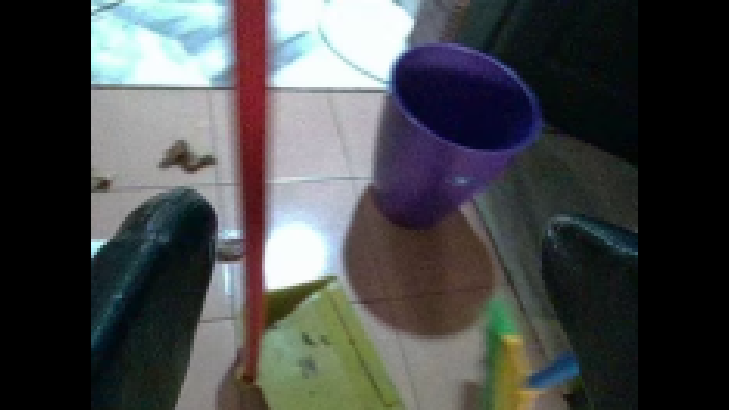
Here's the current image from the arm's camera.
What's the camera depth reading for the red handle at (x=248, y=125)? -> The depth is 11.9 in.
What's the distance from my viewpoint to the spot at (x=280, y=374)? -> Close to 32.6 in.
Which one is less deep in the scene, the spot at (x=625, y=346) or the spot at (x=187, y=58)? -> The spot at (x=625, y=346).
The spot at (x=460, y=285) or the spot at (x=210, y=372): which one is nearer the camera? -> The spot at (x=210, y=372) is the nearer one.
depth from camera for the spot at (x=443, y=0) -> About 47.3 in from the camera.
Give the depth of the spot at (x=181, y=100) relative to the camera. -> About 42.7 in.
